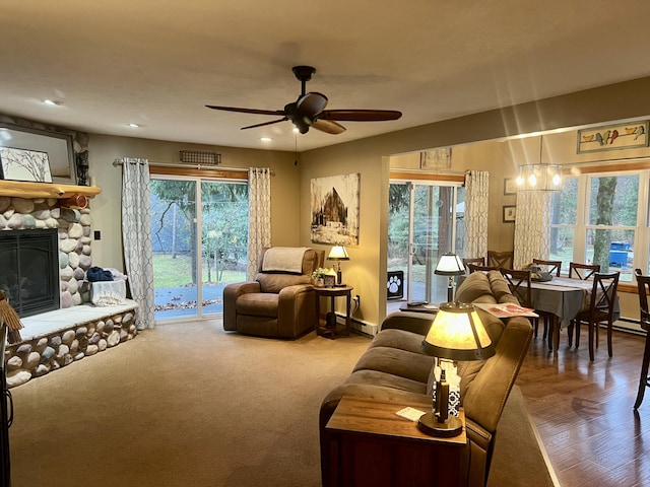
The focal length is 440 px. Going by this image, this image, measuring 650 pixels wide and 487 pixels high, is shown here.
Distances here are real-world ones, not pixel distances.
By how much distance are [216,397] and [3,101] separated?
329 centimetres

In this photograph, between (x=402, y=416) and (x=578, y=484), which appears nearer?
(x=402, y=416)

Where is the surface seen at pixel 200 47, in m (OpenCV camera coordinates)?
(-0.74, -1.16, 2.60)

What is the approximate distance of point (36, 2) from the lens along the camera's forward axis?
2.07 m

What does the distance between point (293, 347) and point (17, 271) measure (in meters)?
3.06

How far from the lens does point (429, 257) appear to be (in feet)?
23.5

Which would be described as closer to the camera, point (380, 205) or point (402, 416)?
point (402, 416)

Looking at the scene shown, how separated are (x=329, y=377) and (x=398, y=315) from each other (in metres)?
0.92

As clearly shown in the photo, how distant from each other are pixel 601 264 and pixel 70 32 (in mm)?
6863

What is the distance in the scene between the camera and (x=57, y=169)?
5.06m

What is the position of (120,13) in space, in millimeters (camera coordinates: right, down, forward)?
(-1013, -1139, 2170)

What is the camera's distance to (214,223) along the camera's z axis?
21.4 feet

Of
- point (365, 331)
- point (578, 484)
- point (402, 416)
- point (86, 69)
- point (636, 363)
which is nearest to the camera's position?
point (402, 416)

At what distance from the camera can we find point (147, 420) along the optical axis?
10.9ft

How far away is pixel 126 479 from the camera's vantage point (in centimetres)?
260

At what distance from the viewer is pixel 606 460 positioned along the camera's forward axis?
111 inches

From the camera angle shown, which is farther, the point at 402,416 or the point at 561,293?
the point at 561,293

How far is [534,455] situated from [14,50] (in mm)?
4177

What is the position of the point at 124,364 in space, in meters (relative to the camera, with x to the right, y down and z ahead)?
(-2.08, 1.26, 4.55)

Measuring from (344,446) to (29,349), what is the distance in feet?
11.6

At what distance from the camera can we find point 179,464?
2766mm

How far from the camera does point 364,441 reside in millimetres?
1946

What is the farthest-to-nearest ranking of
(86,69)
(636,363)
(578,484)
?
1. (636,363)
2. (86,69)
3. (578,484)
